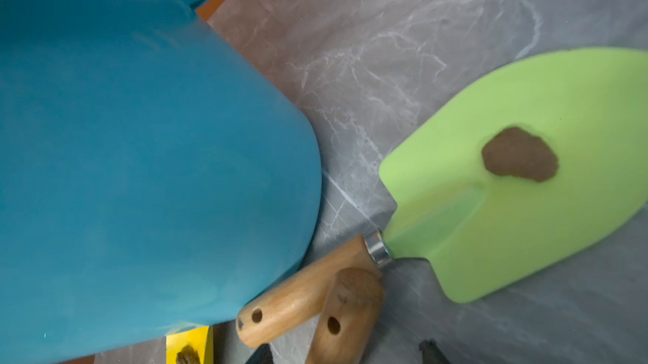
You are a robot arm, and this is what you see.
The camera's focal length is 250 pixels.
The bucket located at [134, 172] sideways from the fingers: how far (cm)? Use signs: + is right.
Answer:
-6.6
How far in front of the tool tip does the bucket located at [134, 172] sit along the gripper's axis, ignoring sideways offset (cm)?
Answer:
1.0
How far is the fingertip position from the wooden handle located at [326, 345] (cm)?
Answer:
1.0
